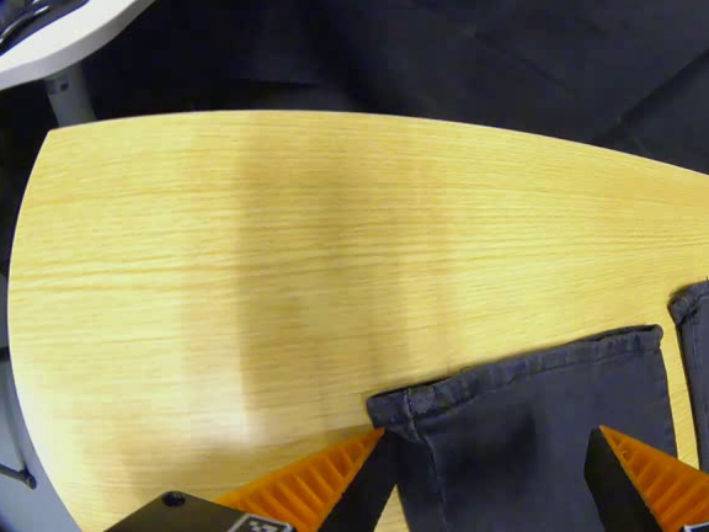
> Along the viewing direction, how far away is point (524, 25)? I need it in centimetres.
43.3 cm
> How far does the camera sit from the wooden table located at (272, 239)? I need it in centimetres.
15.8 cm
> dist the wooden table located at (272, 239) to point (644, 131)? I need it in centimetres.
66.8 cm
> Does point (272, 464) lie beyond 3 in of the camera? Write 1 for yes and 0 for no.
1
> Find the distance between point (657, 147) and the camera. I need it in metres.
0.505 m
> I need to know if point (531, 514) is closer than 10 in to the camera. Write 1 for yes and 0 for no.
1
